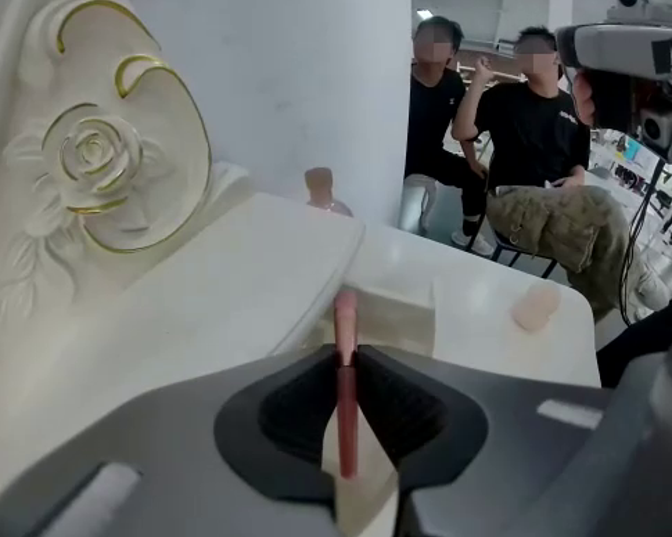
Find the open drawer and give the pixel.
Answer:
(399, 310)

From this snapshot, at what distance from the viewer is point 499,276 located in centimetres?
22.6

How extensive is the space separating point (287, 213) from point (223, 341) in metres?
0.114

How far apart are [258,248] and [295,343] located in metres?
0.077

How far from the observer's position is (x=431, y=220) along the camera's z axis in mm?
1418

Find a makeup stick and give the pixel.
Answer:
(344,313)

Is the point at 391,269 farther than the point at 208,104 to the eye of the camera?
Yes

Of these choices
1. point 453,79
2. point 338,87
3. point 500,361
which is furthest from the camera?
point 453,79

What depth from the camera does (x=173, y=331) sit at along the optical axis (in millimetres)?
107

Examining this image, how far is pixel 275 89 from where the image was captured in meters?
0.191

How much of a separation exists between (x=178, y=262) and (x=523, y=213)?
0.926 m

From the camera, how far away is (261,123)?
20.0 centimetres

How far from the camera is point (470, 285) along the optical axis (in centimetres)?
22.1

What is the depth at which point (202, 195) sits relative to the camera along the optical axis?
0.151m

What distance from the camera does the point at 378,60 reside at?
327mm

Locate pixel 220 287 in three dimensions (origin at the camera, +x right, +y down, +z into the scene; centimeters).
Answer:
(-7.5, 1.3, 12.7)

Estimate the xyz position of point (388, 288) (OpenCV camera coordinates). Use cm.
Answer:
(5.8, 2.3, 22.9)

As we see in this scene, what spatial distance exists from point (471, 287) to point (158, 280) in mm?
305

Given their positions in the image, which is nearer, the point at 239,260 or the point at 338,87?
the point at 239,260
